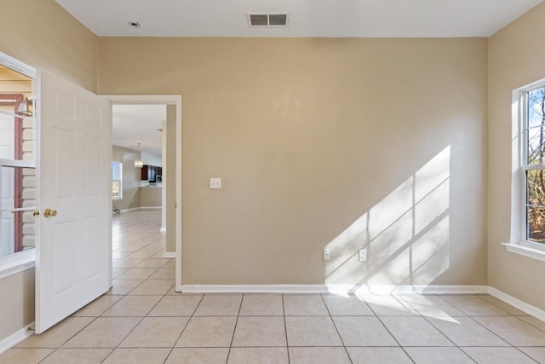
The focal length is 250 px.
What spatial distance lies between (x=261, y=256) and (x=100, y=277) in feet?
5.46

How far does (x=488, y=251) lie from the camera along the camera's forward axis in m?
2.72

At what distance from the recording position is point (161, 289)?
9.27 ft

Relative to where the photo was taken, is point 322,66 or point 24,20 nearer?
point 24,20

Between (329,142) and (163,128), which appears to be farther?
(163,128)

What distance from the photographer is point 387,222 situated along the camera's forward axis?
2732 millimetres

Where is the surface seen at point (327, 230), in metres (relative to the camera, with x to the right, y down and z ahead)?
(0.59, 0.52, 2.73)

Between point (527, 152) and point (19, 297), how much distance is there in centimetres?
456

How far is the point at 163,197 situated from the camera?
17.8 feet

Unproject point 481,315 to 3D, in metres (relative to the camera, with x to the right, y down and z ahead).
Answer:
(1.87, 1.20, 2.28)

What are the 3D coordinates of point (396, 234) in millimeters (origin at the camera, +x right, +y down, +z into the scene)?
(1331, 558, 2734)

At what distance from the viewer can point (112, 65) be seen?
2725mm

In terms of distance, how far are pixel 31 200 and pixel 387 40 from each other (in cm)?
368

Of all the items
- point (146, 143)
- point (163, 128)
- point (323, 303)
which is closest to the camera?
point (323, 303)

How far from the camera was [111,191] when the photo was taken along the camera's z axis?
278 centimetres

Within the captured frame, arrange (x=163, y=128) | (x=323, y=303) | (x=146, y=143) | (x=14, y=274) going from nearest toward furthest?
(x=14, y=274) → (x=323, y=303) → (x=163, y=128) → (x=146, y=143)

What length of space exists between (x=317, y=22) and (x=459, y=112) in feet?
5.83

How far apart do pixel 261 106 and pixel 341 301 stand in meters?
2.16

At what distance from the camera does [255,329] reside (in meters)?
2.06

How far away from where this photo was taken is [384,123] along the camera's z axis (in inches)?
107

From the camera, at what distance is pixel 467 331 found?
205 centimetres

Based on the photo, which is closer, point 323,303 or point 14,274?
point 14,274

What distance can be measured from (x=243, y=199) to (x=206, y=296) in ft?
3.52
